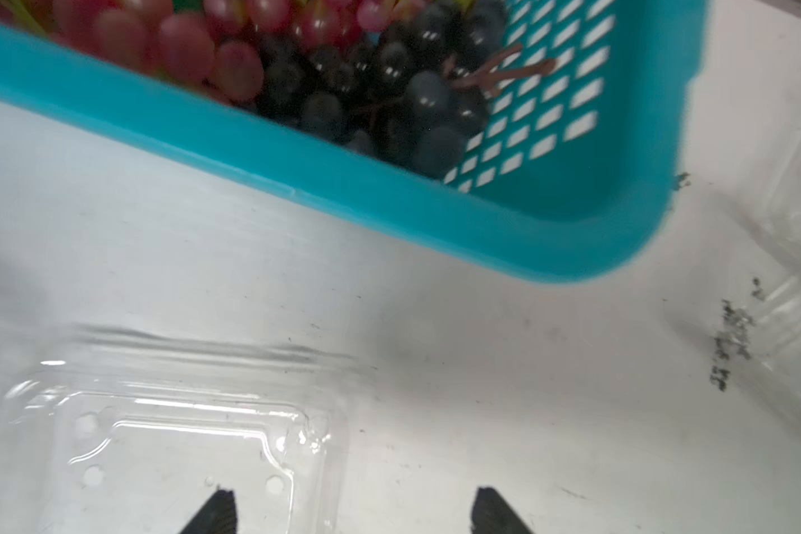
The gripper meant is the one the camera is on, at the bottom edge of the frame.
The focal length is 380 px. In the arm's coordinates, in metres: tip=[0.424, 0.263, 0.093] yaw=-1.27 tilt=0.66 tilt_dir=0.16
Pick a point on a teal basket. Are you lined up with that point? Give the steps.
Teal basket: pixel (559, 162)
Where the gripper would land if lowered straight down: (339, 447)
Offset right in the picture ≈ 0.062 m
Offset up in the picture ≈ 0.091 m
Picture right, in the arm's axes = (cos(yaw), sin(yaw)) = (cos(-1.27), sin(-1.27)) = (0.296, -0.955)
Picture up, in the arm's axes = (-sin(yaw), cos(yaw)) = (0.955, 0.296)
Move = offset right · picture right + offset up · picture up = 0.062 · (0.296, -0.955) + 0.091 · (0.955, 0.296) = (0.105, -0.032) m
Target = tip + move = (0.424, 0.263) + (0.105, -0.032) = (0.529, 0.231) m
Length of the move = √(0.105² + (-0.032)²) = 0.110 m
Lined up (within 0.02 m)? 0.110 ≥ 0.02, so no
